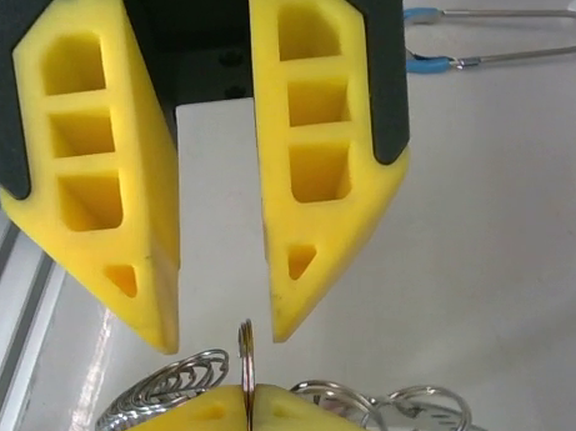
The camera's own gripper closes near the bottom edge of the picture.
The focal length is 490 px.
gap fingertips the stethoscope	34.7 centimetres
